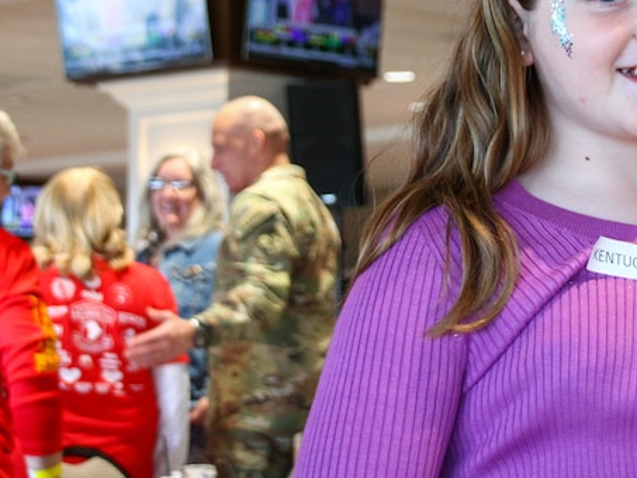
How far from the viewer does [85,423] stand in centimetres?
485

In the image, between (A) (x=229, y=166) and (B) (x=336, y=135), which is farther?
(B) (x=336, y=135)

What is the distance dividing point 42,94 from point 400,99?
10.7ft

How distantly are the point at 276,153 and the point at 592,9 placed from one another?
390cm

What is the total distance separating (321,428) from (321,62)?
6.84 m

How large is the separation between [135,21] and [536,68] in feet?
21.8

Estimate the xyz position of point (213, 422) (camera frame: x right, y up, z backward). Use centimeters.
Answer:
(-32, -55, -473)

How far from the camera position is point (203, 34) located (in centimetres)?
768

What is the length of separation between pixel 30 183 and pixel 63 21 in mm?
13936

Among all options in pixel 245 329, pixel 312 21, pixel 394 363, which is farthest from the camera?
pixel 312 21

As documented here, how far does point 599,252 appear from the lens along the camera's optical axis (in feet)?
4.36

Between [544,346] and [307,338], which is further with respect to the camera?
[307,338]

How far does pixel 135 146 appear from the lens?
27.1 feet

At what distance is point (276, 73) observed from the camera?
7982mm

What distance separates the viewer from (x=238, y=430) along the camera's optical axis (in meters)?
4.67

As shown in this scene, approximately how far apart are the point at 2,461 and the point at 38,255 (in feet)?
4.80

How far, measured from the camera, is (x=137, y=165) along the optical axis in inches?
323

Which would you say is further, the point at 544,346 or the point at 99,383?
the point at 99,383

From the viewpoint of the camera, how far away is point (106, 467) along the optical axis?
4.69 meters

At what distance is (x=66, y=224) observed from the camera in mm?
4990

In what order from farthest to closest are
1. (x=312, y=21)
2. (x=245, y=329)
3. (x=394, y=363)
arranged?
(x=312, y=21), (x=245, y=329), (x=394, y=363)

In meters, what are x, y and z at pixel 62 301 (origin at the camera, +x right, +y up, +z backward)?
(-0.80, -0.20, -4.91)

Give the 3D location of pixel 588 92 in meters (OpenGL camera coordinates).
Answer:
(0.23, 0.13, -1.35)
